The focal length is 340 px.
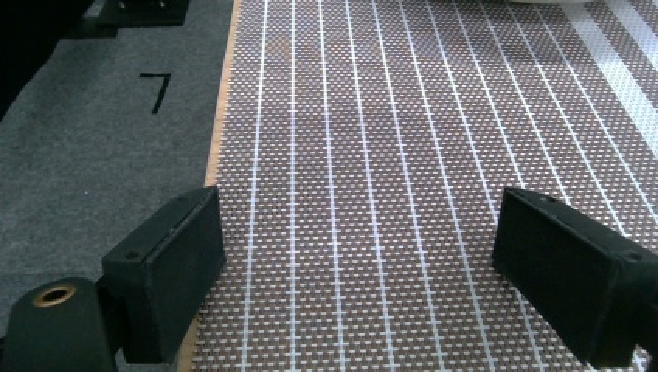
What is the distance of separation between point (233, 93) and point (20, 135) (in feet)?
3.661

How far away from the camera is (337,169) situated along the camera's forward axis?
0.116 meters

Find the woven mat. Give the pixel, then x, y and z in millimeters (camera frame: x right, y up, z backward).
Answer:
[373, 155], at (15, 11, -118)

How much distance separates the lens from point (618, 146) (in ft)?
0.393

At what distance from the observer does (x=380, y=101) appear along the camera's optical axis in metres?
0.130

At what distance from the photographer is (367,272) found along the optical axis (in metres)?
0.098

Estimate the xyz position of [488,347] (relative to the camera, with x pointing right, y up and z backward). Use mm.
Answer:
(42, -43, -88)

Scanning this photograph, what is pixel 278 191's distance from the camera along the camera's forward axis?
11.1cm

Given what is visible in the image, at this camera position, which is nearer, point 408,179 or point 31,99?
point 408,179

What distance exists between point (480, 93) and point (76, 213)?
94.5 centimetres

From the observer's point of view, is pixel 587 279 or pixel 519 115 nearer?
pixel 587 279

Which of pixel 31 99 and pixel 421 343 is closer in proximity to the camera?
pixel 421 343

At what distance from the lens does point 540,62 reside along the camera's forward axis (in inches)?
5.52

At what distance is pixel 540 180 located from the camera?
113 mm

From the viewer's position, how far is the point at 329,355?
87 millimetres

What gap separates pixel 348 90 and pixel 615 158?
3.87 inches

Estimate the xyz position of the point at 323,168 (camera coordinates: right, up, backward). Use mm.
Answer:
(-2, 6, -116)

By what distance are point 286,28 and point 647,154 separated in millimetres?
149
